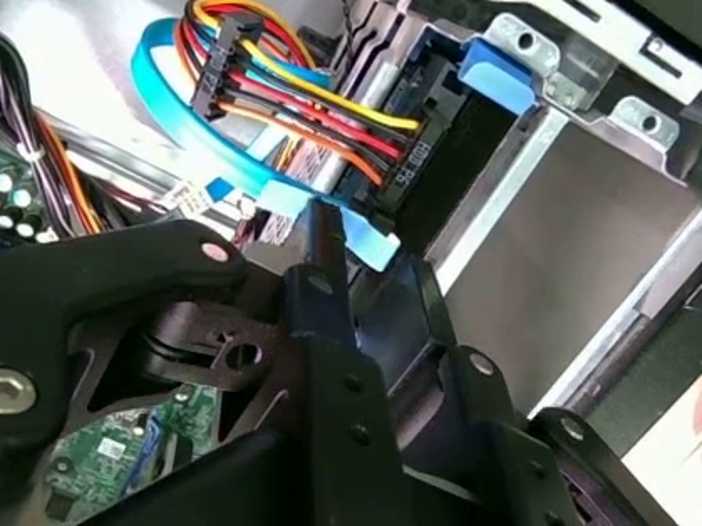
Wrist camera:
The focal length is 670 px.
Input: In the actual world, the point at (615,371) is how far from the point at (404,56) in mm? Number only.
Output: 94
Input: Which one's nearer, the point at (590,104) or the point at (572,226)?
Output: point at (590,104)
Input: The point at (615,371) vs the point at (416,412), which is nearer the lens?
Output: point at (416,412)
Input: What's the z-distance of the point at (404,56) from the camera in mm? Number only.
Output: 162
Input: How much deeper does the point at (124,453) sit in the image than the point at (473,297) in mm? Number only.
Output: 63
